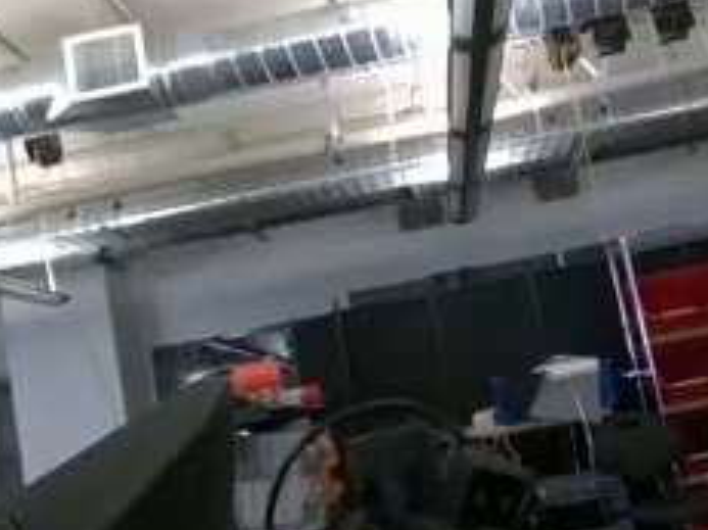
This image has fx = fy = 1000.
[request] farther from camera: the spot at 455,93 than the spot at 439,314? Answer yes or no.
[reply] no
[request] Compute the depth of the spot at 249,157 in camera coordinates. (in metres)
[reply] 5.05
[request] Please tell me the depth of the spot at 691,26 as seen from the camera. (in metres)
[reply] 4.57
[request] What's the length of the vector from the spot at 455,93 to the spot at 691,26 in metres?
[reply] 1.35
